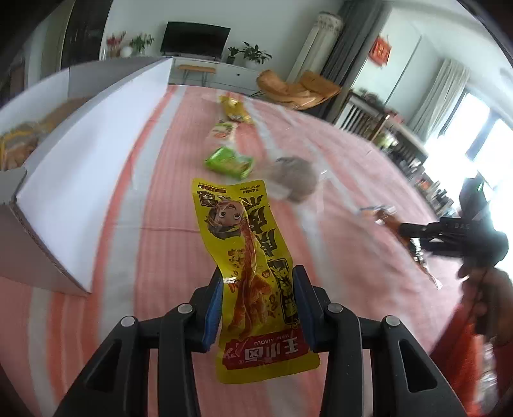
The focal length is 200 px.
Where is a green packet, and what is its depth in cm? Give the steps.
Location: (229, 162)
Endpoints: (211, 154), (250, 172)
Span in the image = √((250 − 211)² + (172 − 154)²) = 43 px
Actual span ≈ 5.5 cm
Distance from the camera = focal length × actual span / span in the image = 200 × 5.5 / 43 = 25.6 cm
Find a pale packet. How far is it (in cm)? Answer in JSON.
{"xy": [223, 130], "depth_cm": 28.4}
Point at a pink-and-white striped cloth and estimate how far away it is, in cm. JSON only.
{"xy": [160, 241], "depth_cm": 15.0}
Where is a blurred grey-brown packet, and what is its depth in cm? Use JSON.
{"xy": [297, 178], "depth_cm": 25.2}
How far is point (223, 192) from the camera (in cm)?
12.4
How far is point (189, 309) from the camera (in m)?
0.075
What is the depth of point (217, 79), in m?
2.048
